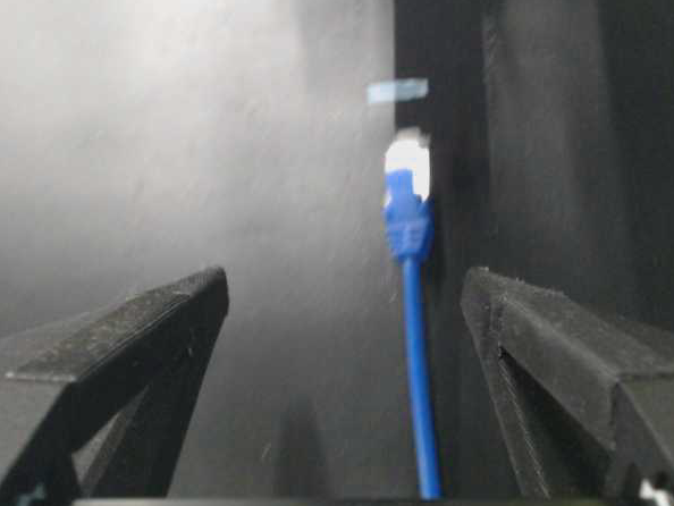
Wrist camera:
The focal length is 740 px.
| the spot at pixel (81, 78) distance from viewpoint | 23.8 cm |
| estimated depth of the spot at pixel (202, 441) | 20.4 cm |
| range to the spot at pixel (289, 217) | 21.5 cm |
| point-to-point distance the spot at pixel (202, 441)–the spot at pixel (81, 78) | 12.2 cm |
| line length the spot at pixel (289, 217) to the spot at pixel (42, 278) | 7.8 cm |
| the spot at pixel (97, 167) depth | 22.9 cm |
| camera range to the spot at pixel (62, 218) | 22.7 cm |
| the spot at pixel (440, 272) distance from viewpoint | 20.5 cm |
